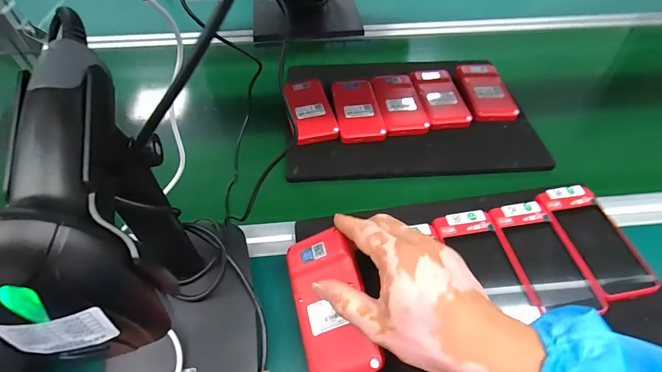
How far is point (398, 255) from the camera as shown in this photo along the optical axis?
242 millimetres

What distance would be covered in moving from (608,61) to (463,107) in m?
0.678

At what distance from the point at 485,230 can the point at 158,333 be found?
0.997 ft

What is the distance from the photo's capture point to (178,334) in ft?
0.938

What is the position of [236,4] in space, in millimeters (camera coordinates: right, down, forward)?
(-191, -367, 694)

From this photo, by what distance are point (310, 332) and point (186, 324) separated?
0.352ft

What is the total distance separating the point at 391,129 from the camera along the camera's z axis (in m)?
0.464

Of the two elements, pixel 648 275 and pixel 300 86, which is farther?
pixel 300 86

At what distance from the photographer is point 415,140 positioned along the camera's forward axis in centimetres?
46.8

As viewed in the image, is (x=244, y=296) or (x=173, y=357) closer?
(x=173, y=357)

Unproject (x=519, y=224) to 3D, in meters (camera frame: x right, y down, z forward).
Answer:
(0.196, 0.040, 0.357)

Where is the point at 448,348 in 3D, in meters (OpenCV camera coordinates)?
(0.074, 0.103, 0.218)

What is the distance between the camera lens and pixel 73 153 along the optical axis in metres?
0.149

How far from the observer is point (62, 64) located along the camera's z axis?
17.2 centimetres

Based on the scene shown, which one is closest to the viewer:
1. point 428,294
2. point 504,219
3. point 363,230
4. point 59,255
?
point 59,255

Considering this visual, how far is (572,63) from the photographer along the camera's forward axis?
922mm

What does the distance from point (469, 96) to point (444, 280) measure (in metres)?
0.354

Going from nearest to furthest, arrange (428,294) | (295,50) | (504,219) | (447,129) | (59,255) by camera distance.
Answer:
(59,255)
(428,294)
(504,219)
(447,129)
(295,50)

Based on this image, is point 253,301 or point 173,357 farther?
point 253,301

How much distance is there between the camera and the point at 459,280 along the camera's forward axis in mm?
242

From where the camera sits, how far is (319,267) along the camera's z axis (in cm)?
30.2

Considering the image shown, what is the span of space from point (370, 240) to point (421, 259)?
0.135ft

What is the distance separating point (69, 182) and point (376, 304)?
0.200 m
